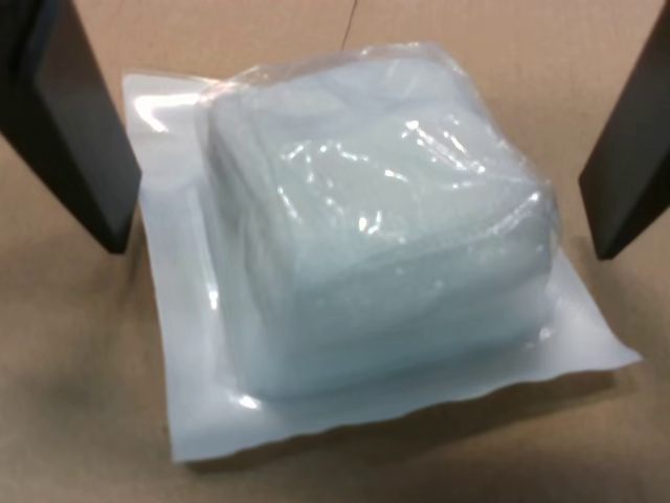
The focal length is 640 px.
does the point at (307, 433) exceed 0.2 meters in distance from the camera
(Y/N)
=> N.
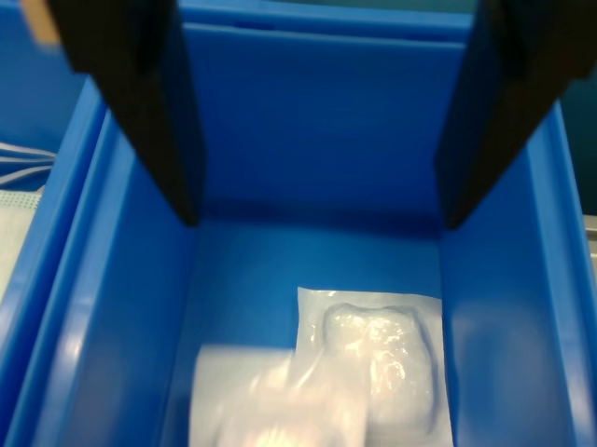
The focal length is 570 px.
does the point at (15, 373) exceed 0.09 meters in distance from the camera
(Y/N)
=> Y.
